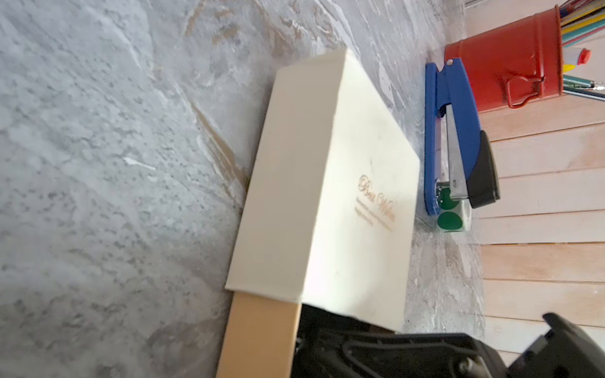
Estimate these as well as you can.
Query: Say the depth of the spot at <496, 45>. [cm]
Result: 42.0 cm
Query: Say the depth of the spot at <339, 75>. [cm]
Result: 13.0 cm
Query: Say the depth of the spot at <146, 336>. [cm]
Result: 9.5 cm
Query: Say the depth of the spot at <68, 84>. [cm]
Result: 8.6 cm
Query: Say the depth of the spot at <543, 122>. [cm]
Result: 62.5 cm
